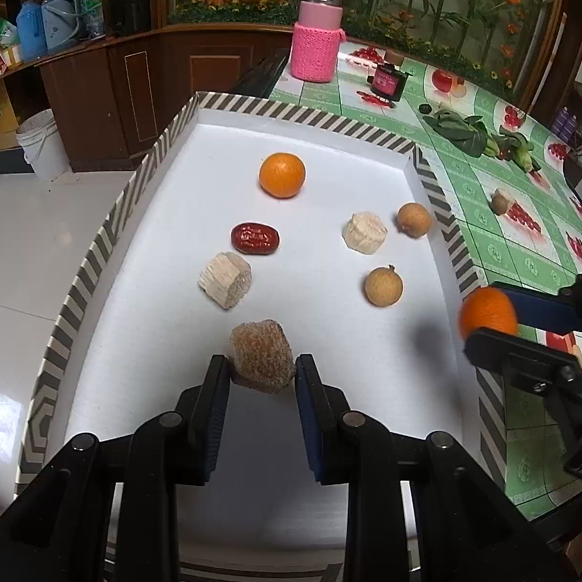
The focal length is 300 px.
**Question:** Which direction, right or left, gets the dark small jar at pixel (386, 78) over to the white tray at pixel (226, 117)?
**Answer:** left

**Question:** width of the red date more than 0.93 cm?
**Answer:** yep

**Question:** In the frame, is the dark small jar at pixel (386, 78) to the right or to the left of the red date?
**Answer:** right

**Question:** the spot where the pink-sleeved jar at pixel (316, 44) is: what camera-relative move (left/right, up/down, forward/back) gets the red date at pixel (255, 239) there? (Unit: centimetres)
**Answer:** right by 9.1 cm; up by 35.1 cm; forward by 16.9 cm

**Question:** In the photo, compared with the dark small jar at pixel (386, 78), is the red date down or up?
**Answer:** down

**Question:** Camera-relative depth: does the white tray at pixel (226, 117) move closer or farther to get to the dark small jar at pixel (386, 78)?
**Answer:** farther

